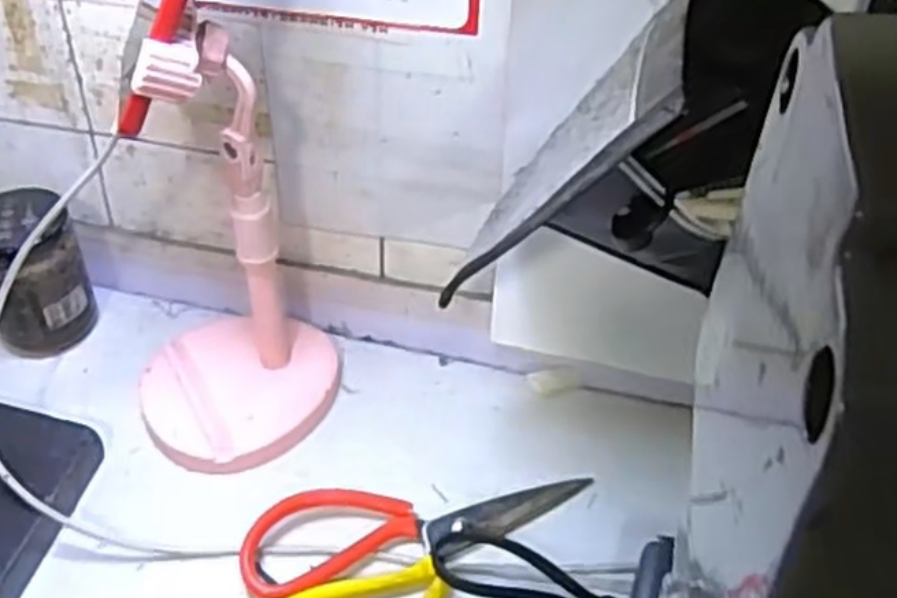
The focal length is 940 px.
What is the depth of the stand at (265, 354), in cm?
53.3
